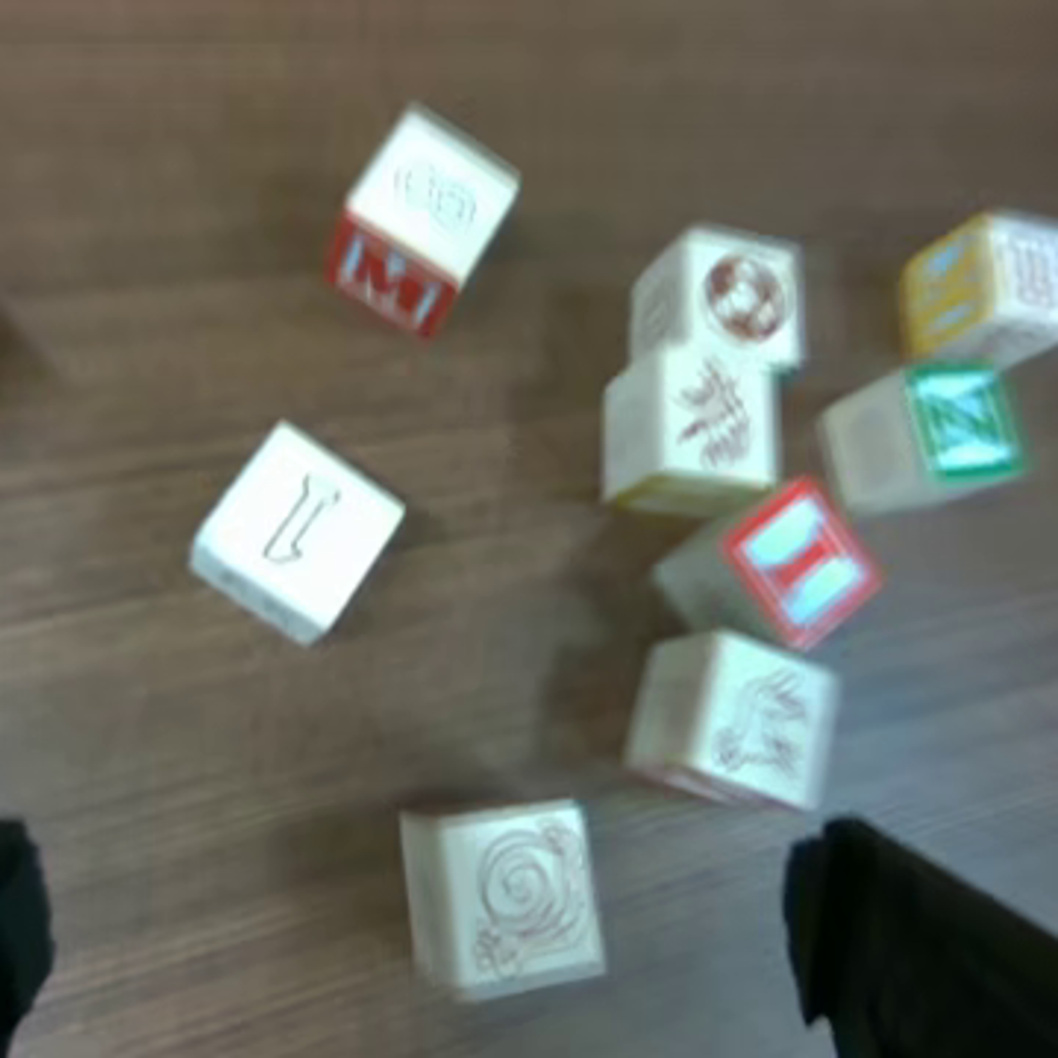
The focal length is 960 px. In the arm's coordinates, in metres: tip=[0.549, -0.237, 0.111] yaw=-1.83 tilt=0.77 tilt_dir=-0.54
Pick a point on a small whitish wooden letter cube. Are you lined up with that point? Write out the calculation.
Small whitish wooden letter cube: pixel (498, 865)
Spot straight below the gripper: (287, 834)
Gap right in the image ≈ 0.036 m
Gap up in the image ≈ -0.005 m
Image right, in the arm's axes = (cos(yaw), sin(yaw)) = (cos(-1.83), sin(-1.83)) = (-0.256, -0.967)
Image up, in the arm's axes = (-sin(yaw), cos(yaw)) = (0.967, -0.256)
Move = gap right * image right + gap up * image up = 0.036 * (-0.256, -0.967) + (-0.005) * (0.967, -0.256) = (-0.014, -0.034) m
Target = tip + move = (0.549, -0.237) + (-0.014, -0.034) = (0.535, -0.271) m
Distance to move = sqrt((-0.014)^2 + (-0.034)^2) = 0.037 m
Lined up (within 0.02 m)? 0.037 >= 0.02, so no
